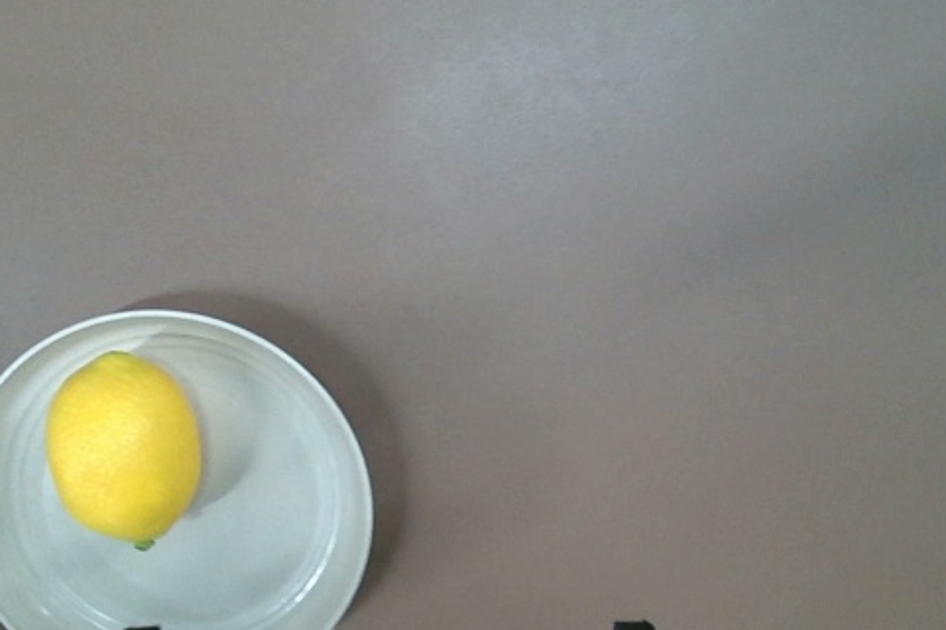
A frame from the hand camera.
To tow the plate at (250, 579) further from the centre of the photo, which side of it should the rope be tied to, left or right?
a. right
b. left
b
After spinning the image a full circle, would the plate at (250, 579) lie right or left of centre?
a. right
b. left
b
